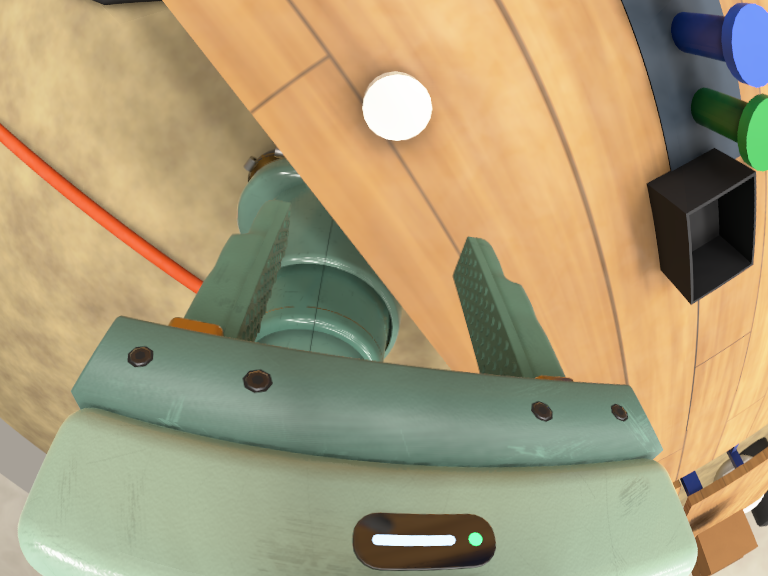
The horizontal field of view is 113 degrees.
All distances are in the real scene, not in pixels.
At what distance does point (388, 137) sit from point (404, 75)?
42 mm

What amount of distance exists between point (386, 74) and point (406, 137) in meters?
0.045

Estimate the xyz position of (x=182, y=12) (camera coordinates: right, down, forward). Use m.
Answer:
(-0.142, -0.194, 0.201)

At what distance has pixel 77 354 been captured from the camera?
4.946 ft

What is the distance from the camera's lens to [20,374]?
1635 mm

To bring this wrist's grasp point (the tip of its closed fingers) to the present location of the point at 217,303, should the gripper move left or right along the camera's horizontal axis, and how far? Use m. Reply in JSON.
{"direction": "left", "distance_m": 0.037}

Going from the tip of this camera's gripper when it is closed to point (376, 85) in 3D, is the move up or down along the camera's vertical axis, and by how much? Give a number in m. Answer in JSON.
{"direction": "up", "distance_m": 0.107}

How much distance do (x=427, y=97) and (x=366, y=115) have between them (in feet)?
0.133

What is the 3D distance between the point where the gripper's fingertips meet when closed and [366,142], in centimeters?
14.7

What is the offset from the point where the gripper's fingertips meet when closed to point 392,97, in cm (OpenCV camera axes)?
(0.8, -10.1, 7.4)

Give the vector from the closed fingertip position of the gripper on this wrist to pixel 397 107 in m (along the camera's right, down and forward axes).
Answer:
(0.011, -0.095, 0.077)

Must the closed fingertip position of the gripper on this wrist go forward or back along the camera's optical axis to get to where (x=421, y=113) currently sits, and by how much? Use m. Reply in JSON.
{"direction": "forward", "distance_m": 0.080}

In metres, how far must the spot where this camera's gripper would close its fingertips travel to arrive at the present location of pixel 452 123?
0.158

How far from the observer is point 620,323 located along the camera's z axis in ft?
1.262

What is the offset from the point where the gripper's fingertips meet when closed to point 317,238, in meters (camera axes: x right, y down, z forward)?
(-0.109, -0.065, 0.495)

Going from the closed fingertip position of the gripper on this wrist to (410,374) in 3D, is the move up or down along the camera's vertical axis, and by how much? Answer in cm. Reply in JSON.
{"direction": "down", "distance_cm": 3.4}

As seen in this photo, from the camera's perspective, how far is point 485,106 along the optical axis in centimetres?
25.4

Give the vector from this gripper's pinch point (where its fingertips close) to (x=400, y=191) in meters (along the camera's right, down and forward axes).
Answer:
(0.016, -0.055, 0.142)

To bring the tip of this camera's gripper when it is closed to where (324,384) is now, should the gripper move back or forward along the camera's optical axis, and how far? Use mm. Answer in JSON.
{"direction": "back", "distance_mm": 90}

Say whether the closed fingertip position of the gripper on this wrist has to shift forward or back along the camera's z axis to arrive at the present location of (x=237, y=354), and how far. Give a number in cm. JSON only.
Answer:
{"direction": "back", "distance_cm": 9.0}
